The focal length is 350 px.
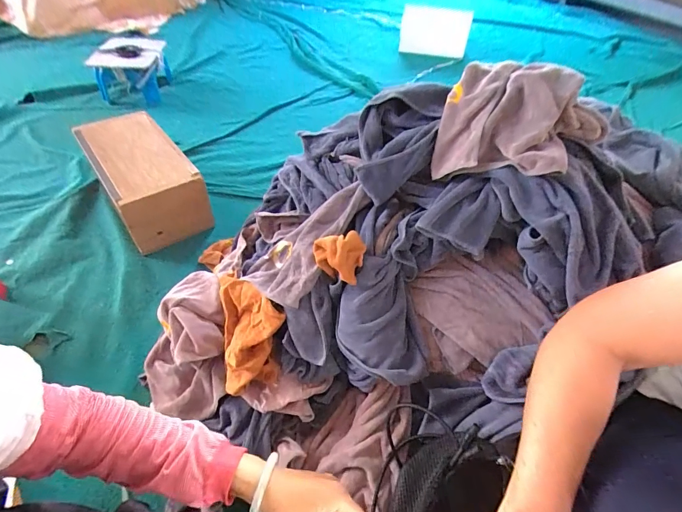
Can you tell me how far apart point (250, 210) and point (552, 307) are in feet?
2.759

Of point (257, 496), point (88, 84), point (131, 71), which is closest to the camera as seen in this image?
point (257, 496)

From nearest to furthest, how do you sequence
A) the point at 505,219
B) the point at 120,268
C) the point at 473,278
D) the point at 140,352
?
the point at 505,219, the point at 473,278, the point at 140,352, the point at 120,268

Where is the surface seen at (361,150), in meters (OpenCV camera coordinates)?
(0.035, -0.181, 0.597)

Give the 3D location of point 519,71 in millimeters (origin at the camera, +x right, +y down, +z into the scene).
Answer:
(248, -256, 485)

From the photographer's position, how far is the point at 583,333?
1.172ft

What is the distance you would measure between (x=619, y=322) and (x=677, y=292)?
5.2cm

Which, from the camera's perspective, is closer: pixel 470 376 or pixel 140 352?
pixel 470 376

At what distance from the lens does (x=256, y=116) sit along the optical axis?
1416 millimetres

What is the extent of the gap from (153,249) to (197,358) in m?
0.445

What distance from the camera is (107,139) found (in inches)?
37.07

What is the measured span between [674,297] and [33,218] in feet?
4.352

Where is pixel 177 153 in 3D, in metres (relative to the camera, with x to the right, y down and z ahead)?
(-0.424, -0.266, 0.904)

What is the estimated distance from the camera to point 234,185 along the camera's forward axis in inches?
43.16

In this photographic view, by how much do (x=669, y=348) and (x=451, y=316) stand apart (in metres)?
0.234

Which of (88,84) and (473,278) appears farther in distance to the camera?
(88,84)

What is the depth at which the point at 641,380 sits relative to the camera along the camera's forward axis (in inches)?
17.67

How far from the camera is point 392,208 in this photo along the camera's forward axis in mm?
577

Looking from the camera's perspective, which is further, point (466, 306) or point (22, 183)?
point (22, 183)

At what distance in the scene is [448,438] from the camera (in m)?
0.468

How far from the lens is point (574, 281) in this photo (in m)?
0.438

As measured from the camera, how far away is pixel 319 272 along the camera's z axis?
513 millimetres

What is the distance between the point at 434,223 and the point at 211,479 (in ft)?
1.287
